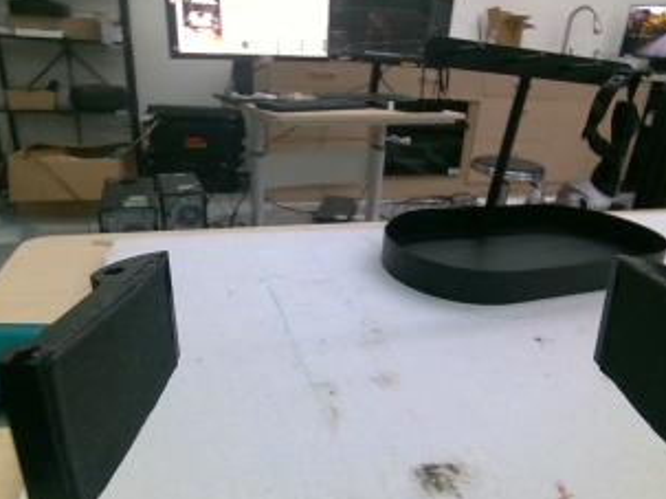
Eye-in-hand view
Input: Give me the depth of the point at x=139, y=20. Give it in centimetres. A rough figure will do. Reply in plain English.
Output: From where the picture was taken, the point at x=139, y=20 is about 275 centimetres away.
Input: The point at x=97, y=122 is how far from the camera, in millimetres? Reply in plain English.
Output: In camera coordinates, the point at x=97, y=122 has a depth of 2861 millimetres.
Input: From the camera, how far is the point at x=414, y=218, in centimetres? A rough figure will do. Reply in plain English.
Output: In camera coordinates, the point at x=414, y=218 has a depth of 48 centimetres.
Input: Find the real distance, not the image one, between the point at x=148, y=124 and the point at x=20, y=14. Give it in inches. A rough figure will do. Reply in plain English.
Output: The Euclidean distance from the point at x=148, y=124 to the point at x=20, y=14 measures 34 inches.
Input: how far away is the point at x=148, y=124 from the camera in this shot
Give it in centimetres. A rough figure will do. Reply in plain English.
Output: The point at x=148, y=124 is at a depth of 267 centimetres.
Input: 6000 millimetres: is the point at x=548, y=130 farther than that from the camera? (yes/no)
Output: No
